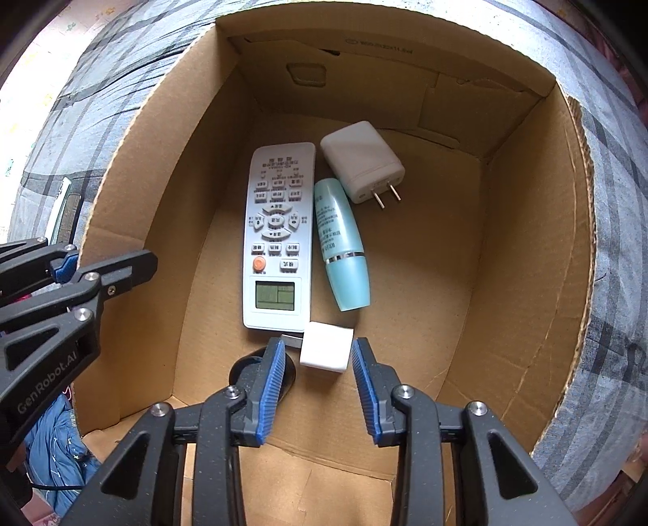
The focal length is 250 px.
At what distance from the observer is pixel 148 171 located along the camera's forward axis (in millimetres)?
104

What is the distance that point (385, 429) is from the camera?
0.204 ft

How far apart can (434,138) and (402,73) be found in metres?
0.065

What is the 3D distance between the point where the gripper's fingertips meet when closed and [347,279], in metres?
0.044

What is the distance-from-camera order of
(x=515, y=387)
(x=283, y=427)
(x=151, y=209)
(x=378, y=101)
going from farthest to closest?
(x=283, y=427), (x=378, y=101), (x=151, y=209), (x=515, y=387)

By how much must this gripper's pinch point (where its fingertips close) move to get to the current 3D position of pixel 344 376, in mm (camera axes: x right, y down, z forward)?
(16, 31, 37)

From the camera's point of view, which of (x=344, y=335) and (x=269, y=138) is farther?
(x=269, y=138)

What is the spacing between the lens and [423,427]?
0.058 m

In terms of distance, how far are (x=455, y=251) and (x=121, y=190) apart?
0.213 metres

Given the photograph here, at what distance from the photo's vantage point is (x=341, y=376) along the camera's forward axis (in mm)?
167

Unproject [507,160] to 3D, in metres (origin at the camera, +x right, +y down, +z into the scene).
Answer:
(0.135, -0.086, 0.125)

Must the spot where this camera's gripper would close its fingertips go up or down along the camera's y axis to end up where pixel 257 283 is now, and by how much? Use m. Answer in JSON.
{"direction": "up", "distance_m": 0.035}

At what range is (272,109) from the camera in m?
0.182

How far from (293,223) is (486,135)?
6.33 inches

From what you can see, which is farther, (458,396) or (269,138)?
(269,138)

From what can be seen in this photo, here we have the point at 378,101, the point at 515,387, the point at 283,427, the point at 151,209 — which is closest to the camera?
the point at 515,387

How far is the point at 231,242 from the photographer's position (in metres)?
0.185

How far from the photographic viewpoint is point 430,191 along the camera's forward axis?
163mm

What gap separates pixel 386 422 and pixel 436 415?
0.016 m

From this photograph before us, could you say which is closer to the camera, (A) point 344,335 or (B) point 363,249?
(A) point 344,335

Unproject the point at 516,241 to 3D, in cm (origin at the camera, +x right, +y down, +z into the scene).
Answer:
(11.3, -2.2, 10.8)

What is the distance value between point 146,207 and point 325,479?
0.728 feet

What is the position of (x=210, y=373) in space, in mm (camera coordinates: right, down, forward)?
(-92, 78, 184)

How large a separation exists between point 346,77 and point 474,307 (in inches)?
7.25

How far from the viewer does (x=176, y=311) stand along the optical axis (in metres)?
0.177

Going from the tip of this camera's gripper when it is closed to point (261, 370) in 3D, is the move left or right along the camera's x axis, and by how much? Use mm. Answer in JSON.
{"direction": "left", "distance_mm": 24}

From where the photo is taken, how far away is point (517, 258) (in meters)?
0.105
